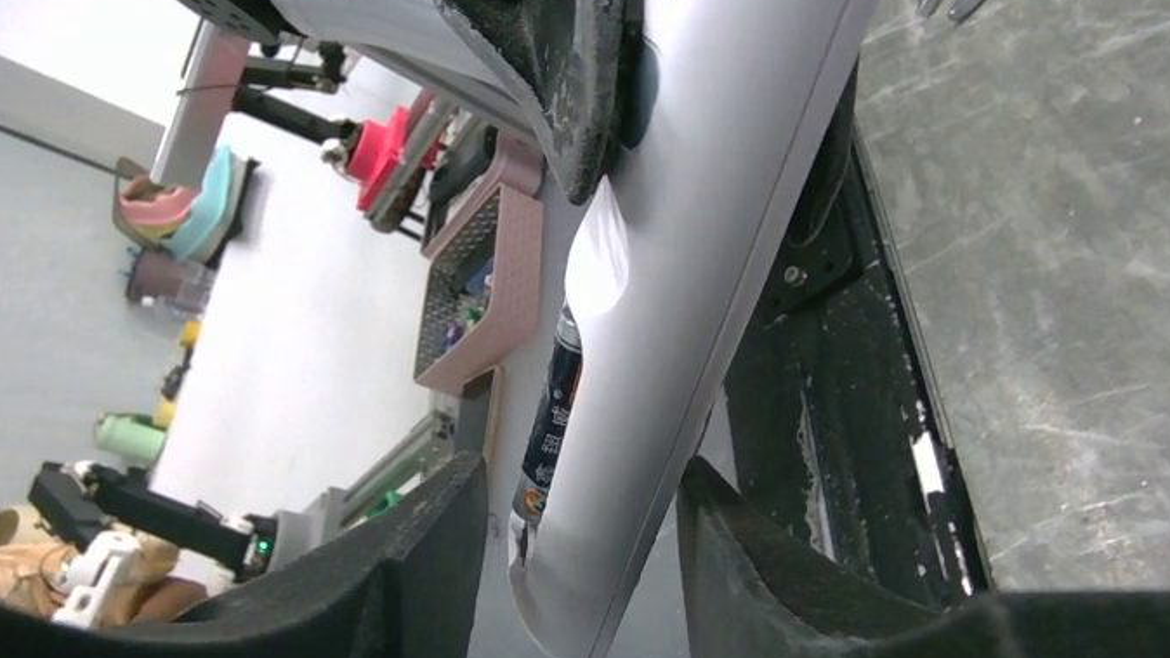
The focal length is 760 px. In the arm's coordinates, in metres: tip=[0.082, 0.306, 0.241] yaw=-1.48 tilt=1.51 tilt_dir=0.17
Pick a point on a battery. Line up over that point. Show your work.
Battery: pixel (540, 450)
Going straight down, the gripper lands at: (1102, 651)
Gap right in the picture ~ 0.010 m (as if seen from straight overhead; perspective puts the point's pixel left of the landing spot)
Gap up in the picture ~ -0.006 m (as if seen from straight overhead; perspective puts the point's pixel above the landing spot)
Picture right, in the arm's axes = (cos(yaw), sin(yaw)) = (cos(-1.48), sin(-1.48)) = (0.091, -0.996)
Picture up, in the arm's axes = (-sin(yaw), cos(yaw)) = (0.996, 0.091)
Move = gap right * picture right + gap up * picture up = 0.010 * (0.091, -0.996) + (-0.006) * (0.996, 0.091) = (-0.005, -0.011) m
New position = tip + move = (0.082, 0.306) + (-0.005, -0.011) = (0.077, 0.295) m
Length of the move = sqrt((-0.005)**2 + (-0.011)**2) = 0.012 m
Lined up to begin with (within 0.02 m)? 0.012 < 0.02, so yes
